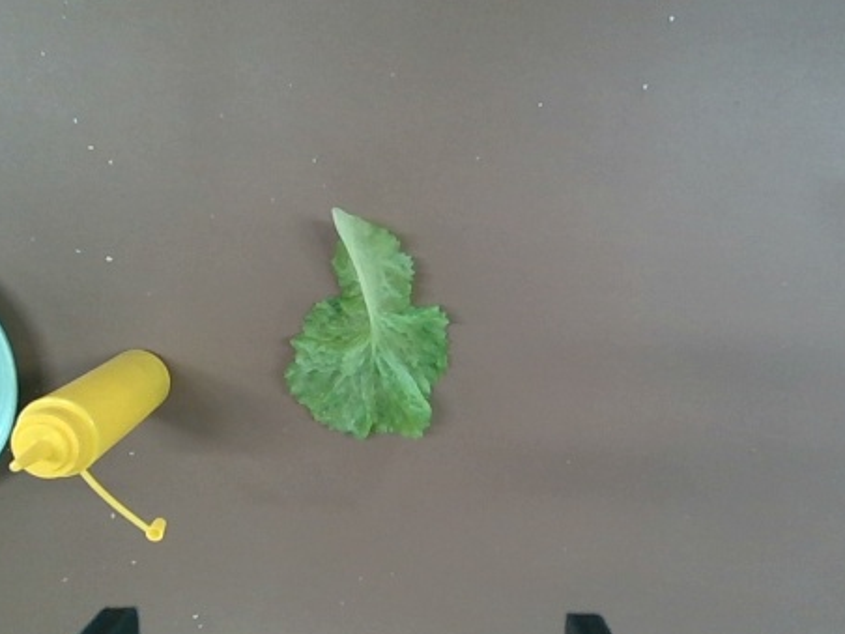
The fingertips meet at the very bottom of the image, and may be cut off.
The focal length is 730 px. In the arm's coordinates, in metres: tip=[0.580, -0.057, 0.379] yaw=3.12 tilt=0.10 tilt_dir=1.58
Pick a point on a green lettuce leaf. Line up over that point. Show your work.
Green lettuce leaf: pixel (371, 352)
Going straight down, the gripper lands at: (384, 339)
Offset right in the image ~ -0.010 m
Offset up in the image ~ -0.009 m
Image right, in the arm's axes = (cos(yaw), sin(yaw)) = (cos(3.12), sin(3.12)) = (-1.000, 0.022)
Image up, in the arm's axes = (-sin(yaw), cos(yaw)) = (-0.022, -1.000)
Move = offset right * image right + offset up * image up = -0.010 * (-1.000, 0.022) + (-0.009) * (-0.022, -1.000) = (0.010, 0.009) m
Goal = tip + move = (0.580, -0.057) + (0.010, 0.009) = (0.590, -0.048) m
Distance to move = sqrt(0.010**2 + 0.009**2) = 0.013 m
Lined up already (within 0.02 m)? 0.013 < 0.02, so yes
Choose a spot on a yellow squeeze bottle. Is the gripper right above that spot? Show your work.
Yellow squeeze bottle: pixel (75, 423)
Going straight down, the gripper lands at: (384, 339)
Offset right in the image ~ -0.170 m
Offset up in the image ~ -0.023 m
Image right, in the arm's axes = (cos(yaw), sin(yaw)) = (cos(3.12), sin(3.12)) = (-1.000, 0.022)
Image up, in the arm's axes = (-sin(yaw), cos(yaw)) = (-0.022, -1.000)
Move = offset right * image right + offset up * image up = -0.170 * (-1.000, 0.022) + (-0.023) * (-0.022, -1.000) = (0.171, 0.019) m
Goal = tip + move = (0.580, -0.057) + (0.171, 0.019) = (0.751, -0.038) m
Distance to move = sqrt(0.171**2 + 0.019**2) = 0.172 m
Lined up (within 0.02 m)? 0.172 >= 0.02, so no
